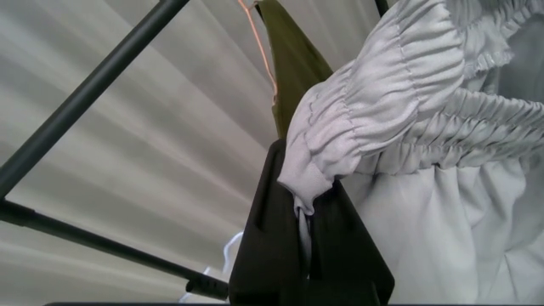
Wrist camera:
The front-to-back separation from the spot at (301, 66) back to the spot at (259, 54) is 22.4 inches.
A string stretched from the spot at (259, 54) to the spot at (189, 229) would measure 33.9 inches.
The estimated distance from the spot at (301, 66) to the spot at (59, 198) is 37.0 inches.
